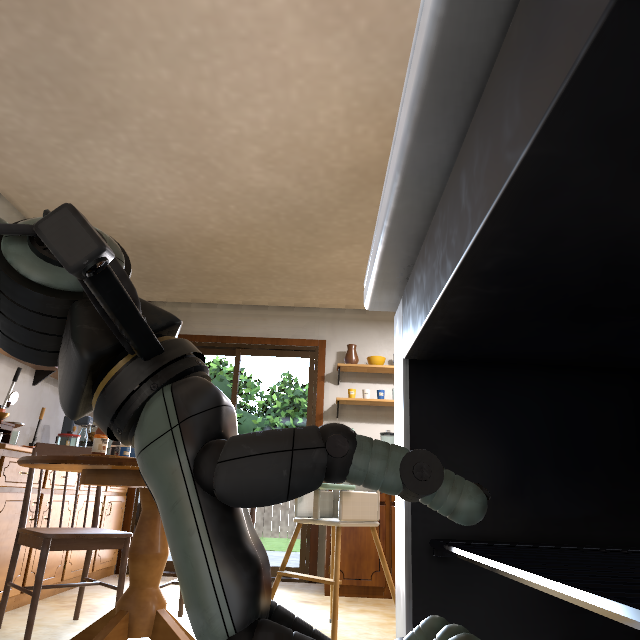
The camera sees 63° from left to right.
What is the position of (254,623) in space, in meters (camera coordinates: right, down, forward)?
(-0.027, 0.127, 0.219)

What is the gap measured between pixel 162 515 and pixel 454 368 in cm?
39.9

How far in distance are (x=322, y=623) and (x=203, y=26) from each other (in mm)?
3033

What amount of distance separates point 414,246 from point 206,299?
4726mm

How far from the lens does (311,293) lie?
4.812m

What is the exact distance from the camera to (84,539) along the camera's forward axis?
8.086 ft

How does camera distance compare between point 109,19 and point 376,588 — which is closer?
point 109,19

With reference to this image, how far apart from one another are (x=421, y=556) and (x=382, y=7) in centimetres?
208.3

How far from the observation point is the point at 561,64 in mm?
199

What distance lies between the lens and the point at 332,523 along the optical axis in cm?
258.5

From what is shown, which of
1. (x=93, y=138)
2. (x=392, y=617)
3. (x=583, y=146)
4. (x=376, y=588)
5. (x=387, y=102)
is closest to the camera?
(x=583, y=146)

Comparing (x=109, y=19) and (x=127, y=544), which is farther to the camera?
(x=127, y=544)

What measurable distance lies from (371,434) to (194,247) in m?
2.260

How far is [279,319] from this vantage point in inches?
201.10

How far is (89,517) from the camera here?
3.809 metres

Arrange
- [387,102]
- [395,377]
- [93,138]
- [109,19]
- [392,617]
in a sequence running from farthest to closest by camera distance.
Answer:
[392,617], [93,138], [387,102], [109,19], [395,377]

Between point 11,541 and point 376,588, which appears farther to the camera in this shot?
point 376,588

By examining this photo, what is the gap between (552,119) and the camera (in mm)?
214

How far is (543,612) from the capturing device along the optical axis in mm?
492

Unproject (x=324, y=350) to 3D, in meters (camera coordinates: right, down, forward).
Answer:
(0.043, 0.290, 4.989)

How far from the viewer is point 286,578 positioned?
436.9cm

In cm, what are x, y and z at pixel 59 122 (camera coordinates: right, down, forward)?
(-135.3, -102.6, 272.1)

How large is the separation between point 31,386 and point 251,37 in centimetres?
298.7
